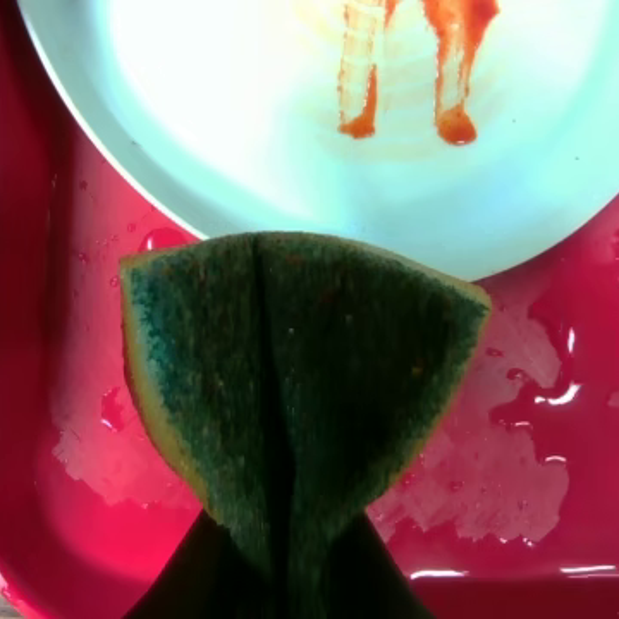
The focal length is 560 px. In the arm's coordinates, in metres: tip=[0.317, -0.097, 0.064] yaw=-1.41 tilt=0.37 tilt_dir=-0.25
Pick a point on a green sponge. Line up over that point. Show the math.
Green sponge: pixel (294, 379)
Where the gripper would land: (245, 396)
Error right in the image: about -0.002 m
Error up in the image: about 0.028 m
Image right, in the arm's axes = (cos(yaw), sin(yaw)) = (cos(-1.41), sin(-1.41)) = (0.160, -0.987)
Image up, in the arm's axes = (-sin(yaw), cos(yaw)) = (0.987, 0.160)
Move = error right * image right + error up * image up = -0.002 * (0.160, -0.987) + 0.028 * (0.987, 0.160) = (0.027, 0.006) m
Target = tip + move = (0.317, -0.097) + (0.027, 0.006) = (0.344, -0.091) m
Distance to move = sqrt(0.027^2 + 0.006^2) = 0.028 m
Lined up before the move (within 0.02 m)? 0.028 >= 0.02, so no
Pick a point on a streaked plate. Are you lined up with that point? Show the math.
Streaked plate: pixel (372, 104)
Where the gripper would land: (245, 396)
Error right in the image: about 0.036 m
Error up in the image: about 0.083 m
Image right, in the arm's axes = (cos(yaw), sin(yaw)) = (cos(-1.41), sin(-1.41)) = (0.160, -0.987)
Image up, in the arm's axes = (-sin(yaw), cos(yaw)) = (0.987, 0.160)
Move = error right * image right + error up * image up = 0.036 * (0.160, -0.987) + 0.083 * (0.987, 0.160) = (0.088, -0.022) m
Target = tip + move = (0.317, -0.097) + (0.088, -0.022) = (0.405, -0.119) m
Distance to move = sqrt(0.088^2 + (-0.022)^2) = 0.091 m
Lined up (within 0.02 m)? 0.091 >= 0.02, so no
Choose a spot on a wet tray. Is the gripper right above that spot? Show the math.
Wet tray: pixel (595, 429)
Where the gripper would land: (245, 396)
Error right in the image: about 0.114 m
Error up in the image: about -0.014 m
Image right, in the arm's axes = (cos(yaw), sin(yaw)) = (cos(-1.41), sin(-1.41)) = (0.160, -0.987)
Image up, in the arm's axes = (-sin(yaw), cos(yaw)) = (0.987, 0.160)
Move = error right * image right + error up * image up = 0.114 * (0.160, -0.987) + (-0.014) * (0.987, 0.160) = (0.004, -0.115) m
Target = tip + move = (0.317, -0.097) + (0.004, -0.115) = (0.321, -0.212) m
Distance to move = sqrt(0.004^2 + (-0.115)^2) = 0.115 m
Lined up (within 0.02 m)? 0.115 >= 0.02, so no
